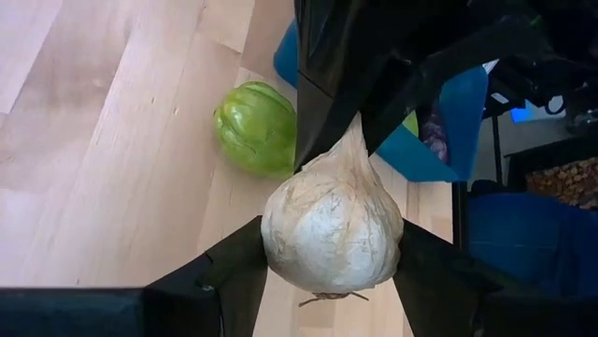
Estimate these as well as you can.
Query: Which is further off, point [300, 279] or point [108, 157]?
Result: Point [108, 157]
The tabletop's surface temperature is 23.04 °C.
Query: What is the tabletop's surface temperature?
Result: 23.04 °C
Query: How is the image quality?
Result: Fairly clear, slightly soft
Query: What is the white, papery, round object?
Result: A garlic bulb
Query: Report the depth value at point [320, 177]. Give it in metres.
Result: 0.086 m
Query: Tell me the distance between the camera and the garlic at [332, 225]. Give it in metres.
Result: 0.076 m
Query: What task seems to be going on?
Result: Picking up a garlic bulb
Query: Would point [168, 46] be farther from the viewpoint than point [264, 271]? (yes/no)
Result: Yes
